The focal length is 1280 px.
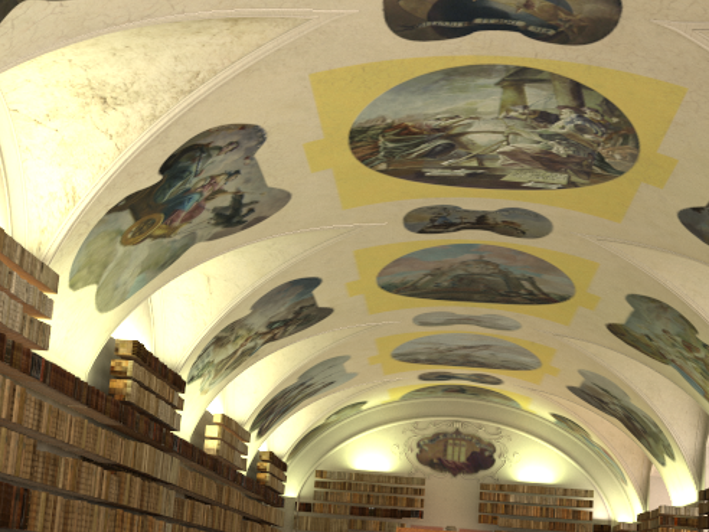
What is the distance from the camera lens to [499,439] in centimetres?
3963

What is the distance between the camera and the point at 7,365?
44.3ft

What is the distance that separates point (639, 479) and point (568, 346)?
32.7 ft

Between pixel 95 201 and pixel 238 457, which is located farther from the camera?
pixel 238 457

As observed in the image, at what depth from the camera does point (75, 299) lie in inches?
654

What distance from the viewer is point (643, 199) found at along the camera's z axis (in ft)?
59.8

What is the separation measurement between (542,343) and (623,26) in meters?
16.8

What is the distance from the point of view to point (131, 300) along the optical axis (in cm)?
1849

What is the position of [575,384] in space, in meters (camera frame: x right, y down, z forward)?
(5.61, 3.01, 32.54)

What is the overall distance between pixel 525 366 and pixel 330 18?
20.7 meters

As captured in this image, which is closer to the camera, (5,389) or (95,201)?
(5,389)

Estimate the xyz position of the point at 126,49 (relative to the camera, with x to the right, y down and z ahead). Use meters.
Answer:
(-2.41, -2.28, 13.60)

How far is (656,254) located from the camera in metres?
20.7

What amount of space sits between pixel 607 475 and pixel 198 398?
18126 millimetres

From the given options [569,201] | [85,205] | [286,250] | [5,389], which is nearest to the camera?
[5,389]

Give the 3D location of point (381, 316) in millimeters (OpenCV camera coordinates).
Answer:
(577, 1104, 27816)

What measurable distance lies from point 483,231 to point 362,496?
18775 mm

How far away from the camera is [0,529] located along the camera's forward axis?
14958 mm

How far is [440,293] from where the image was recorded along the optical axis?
2620 centimetres

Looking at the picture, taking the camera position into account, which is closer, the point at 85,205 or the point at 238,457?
the point at 85,205

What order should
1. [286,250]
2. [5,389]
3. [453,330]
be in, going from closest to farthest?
[5,389], [286,250], [453,330]

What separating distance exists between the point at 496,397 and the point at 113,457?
22551mm

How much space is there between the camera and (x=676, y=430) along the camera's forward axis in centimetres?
2952
